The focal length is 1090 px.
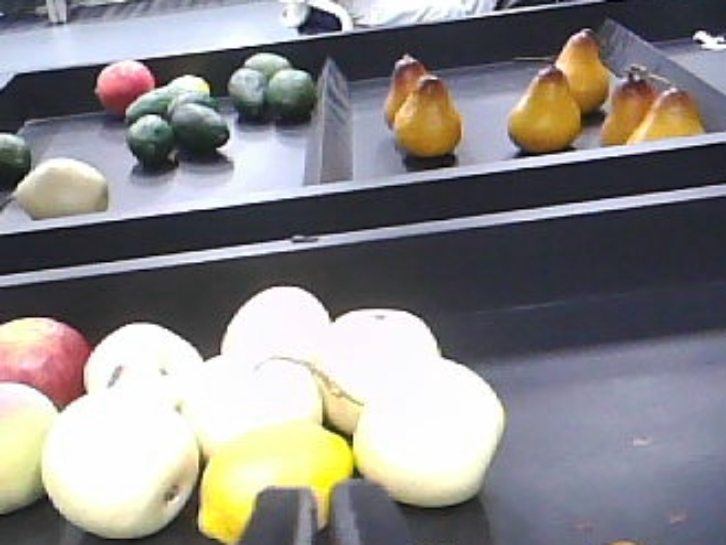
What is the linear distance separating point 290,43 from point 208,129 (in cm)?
33.6

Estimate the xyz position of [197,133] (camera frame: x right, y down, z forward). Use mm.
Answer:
(-195, -163, 1281)

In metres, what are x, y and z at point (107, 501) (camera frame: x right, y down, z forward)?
(-0.136, 0.123, 0.575)

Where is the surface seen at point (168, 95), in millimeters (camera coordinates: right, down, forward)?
(-249, -226, 1393)

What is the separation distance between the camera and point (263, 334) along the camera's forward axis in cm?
69.0

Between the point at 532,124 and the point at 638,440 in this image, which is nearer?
the point at 638,440

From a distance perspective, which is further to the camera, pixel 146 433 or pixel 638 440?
pixel 638 440

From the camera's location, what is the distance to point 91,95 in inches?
60.93

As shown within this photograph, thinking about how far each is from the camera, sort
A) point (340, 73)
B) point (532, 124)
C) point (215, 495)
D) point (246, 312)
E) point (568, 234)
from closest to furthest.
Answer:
point (215, 495) → point (246, 312) → point (568, 234) → point (532, 124) → point (340, 73)

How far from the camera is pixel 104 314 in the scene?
2.662 feet

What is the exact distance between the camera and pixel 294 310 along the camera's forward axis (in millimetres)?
712

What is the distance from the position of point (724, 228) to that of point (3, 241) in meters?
0.569

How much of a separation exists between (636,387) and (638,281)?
15.1 centimetres

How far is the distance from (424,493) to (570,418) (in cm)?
13.8

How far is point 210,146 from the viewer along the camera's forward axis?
1290 millimetres

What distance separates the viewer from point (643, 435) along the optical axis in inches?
25.57

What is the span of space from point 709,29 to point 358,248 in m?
0.976

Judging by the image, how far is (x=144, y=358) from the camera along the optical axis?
0.674 metres

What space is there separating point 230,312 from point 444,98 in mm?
455

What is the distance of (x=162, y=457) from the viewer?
1.922 feet

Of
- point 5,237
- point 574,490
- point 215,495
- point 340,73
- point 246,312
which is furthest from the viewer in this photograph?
point 340,73

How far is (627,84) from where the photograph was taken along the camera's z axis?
1.068 metres

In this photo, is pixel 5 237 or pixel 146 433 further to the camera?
pixel 5 237
